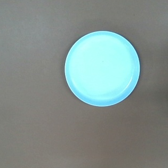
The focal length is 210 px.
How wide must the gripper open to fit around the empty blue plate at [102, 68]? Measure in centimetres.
Close to 18.7 cm.
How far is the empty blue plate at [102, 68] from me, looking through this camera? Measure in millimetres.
I'd estimate 523 mm.
